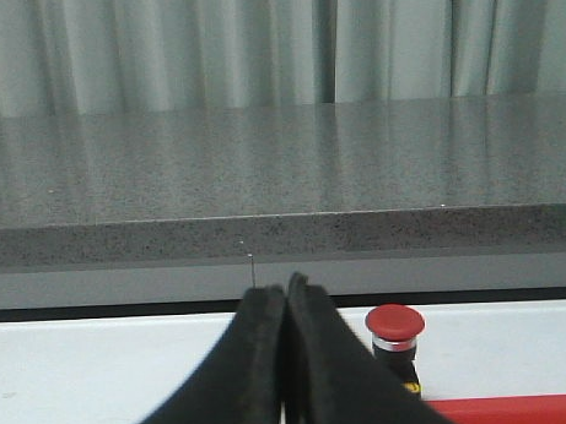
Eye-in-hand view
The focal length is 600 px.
Prompt: Next: pixel (33, 12) or pixel (205, 251), which is closer to the camera?
Response: pixel (205, 251)

Prompt: Where along the depth axis is pixel (36, 98), counting from the camera?
Response: 118.9 centimeters

Prompt: i need the depth for pixel (114, 364)
Response: 51.0 centimeters

Prompt: Find the depth of pixel (312, 189).
Response: 61.6 centimeters

Prompt: Estimate the distance from the camera to pixel (355, 227).
Response: 54.7 centimeters

Prompt: How far is pixel (324, 266) from where the picture was taken?
Response: 56.9 centimeters

